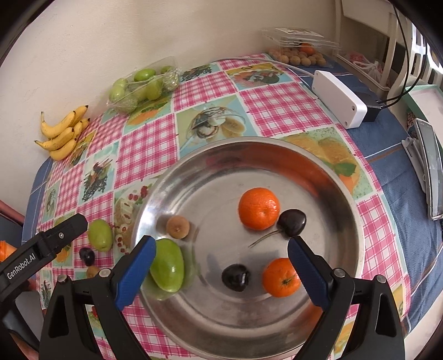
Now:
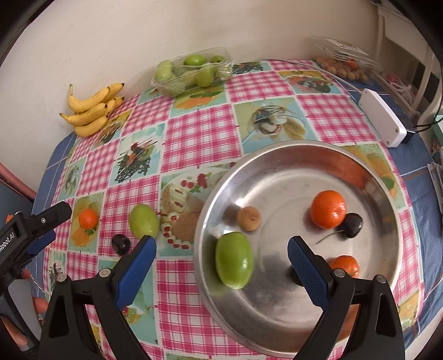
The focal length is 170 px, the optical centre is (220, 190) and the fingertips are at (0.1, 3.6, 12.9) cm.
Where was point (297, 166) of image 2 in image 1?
[229, 166]
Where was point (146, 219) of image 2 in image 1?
[99, 233]
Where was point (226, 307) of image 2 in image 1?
[164, 310]
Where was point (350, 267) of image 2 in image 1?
[286, 269]
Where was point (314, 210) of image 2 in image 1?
[239, 211]
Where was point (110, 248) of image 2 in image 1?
[82, 261]
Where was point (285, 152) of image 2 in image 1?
[212, 153]
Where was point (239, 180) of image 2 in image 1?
[168, 189]
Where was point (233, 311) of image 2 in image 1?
[171, 314]
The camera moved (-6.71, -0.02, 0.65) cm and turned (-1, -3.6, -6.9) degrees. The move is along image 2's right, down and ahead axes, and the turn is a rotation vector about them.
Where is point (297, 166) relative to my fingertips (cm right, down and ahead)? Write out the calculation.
Match in image 1: (229, 166)
Lens distortion: too large to triangulate
Depth by eye: about 19.0 cm
Right of the camera: about 9.3 cm
Down from the camera: about -2.9 cm
Offset = (right, down, depth) - fingertips = (9.3, -2.9, 19.0) - (0.1, 3.6, 12.9) = (9.2, -6.5, 6.1) cm
Would closing now pinch that exact spot? no
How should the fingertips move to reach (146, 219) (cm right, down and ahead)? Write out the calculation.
Match in image 1: (99, 233)
Lens distortion: too large to triangulate
Depth by eye: about 18.0 cm
Right of the camera: about -8.5 cm
Down from the camera: about 3.3 cm
Offset = (right, down, depth) - fingertips = (-8.5, 3.3, 18.0) - (0.1, 3.6, 12.9) = (-8.6, -0.3, 5.1) cm
Would closing now pinch that exact spot? no
